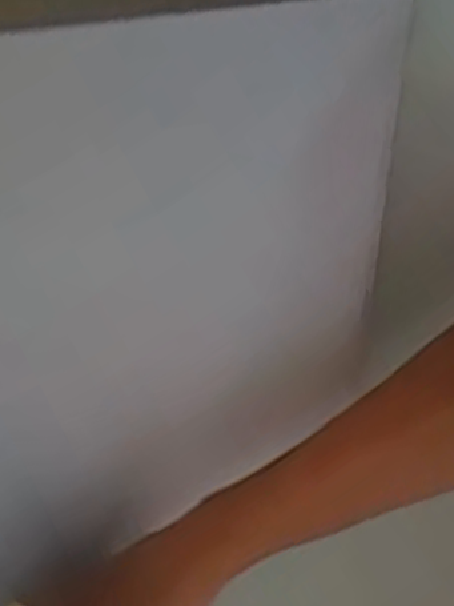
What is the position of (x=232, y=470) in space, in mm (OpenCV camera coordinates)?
(3, 93, 539)

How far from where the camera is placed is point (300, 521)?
474 mm

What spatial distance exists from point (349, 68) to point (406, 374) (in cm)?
15.5

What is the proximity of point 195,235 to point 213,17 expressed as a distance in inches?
4.06

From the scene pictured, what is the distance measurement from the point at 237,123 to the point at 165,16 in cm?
6.3

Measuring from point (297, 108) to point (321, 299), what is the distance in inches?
4.04

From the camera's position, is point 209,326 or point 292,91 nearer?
point 292,91

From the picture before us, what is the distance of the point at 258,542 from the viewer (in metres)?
0.472

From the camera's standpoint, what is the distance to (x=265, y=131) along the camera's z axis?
43.0 cm

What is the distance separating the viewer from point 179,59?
391 mm

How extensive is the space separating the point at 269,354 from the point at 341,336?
0.040m

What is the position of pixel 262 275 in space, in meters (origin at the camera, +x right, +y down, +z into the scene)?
(0.017, -0.014, 0.468)

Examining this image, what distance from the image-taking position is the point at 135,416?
1.573 feet

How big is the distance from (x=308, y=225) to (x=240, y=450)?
14.0 centimetres

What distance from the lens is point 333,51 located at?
42.0 cm

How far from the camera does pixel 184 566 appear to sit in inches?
18.22

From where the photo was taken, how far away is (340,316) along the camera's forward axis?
0.492 meters

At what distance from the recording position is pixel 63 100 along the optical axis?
382mm

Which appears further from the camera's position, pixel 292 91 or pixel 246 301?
pixel 246 301

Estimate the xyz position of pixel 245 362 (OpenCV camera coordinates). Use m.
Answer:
(0.009, 0.030, 0.487)
